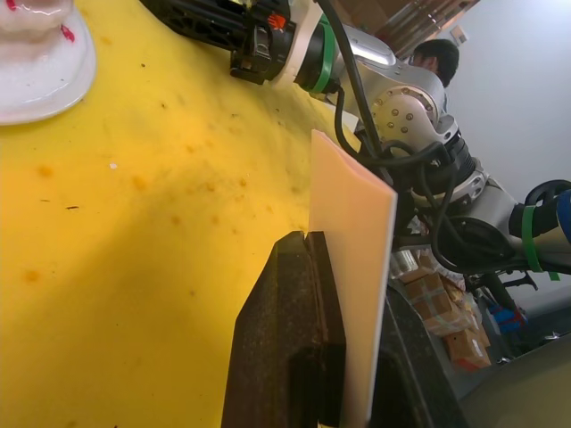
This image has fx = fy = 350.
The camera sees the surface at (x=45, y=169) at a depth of 5.0 inches.
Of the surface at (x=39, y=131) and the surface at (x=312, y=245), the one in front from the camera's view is the surface at (x=312, y=245).
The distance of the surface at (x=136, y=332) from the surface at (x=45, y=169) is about 2.7 inches.
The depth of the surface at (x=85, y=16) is 7.4 inches.
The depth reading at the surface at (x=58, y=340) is 4.1 inches.
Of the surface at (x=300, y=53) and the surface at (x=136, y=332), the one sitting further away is the surface at (x=300, y=53).
